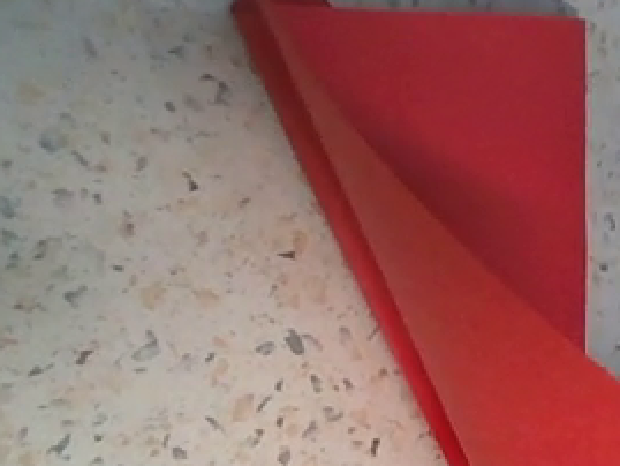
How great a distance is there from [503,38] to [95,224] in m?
0.084

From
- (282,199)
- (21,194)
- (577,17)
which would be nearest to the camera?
(21,194)

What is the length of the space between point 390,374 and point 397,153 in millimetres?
43

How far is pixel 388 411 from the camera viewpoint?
0.581ft

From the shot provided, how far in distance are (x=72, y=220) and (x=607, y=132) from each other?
0.118 meters

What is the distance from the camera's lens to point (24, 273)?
14.1 cm

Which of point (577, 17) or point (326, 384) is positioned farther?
point (577, 17)

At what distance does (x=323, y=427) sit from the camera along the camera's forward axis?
170 mm

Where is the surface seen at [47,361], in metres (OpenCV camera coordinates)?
(-0.039, 0.020, 0.144)

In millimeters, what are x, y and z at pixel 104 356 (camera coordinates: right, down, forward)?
(-32, 20, 148)

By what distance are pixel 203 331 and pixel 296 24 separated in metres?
0.053

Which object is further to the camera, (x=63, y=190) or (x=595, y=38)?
(x=595, y=38)

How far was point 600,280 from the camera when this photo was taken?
0.203 m

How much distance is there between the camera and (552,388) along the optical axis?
0.150m

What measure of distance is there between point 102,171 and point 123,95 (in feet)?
0.039

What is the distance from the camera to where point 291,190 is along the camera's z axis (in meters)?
0.161

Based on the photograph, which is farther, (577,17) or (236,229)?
(577,17)

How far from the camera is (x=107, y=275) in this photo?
14.7cm

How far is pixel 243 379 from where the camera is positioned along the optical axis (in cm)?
16.0

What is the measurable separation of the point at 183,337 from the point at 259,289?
16 millimetres

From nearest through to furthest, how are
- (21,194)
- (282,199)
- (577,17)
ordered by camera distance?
(21,194) < (282,199) < (577,17)

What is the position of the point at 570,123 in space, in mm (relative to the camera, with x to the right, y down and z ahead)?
(55, -23, 189)

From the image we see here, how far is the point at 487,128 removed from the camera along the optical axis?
177mm
